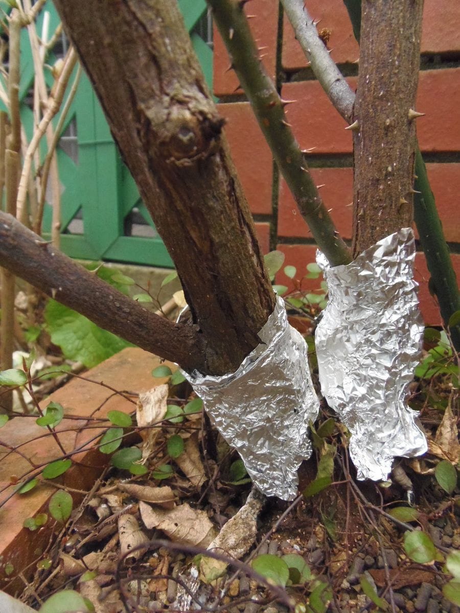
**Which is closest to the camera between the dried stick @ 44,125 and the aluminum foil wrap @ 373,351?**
The aluminum foil wrap

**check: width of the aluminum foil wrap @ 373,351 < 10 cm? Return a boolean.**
True

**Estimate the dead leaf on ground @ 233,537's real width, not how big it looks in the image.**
1.8 cm

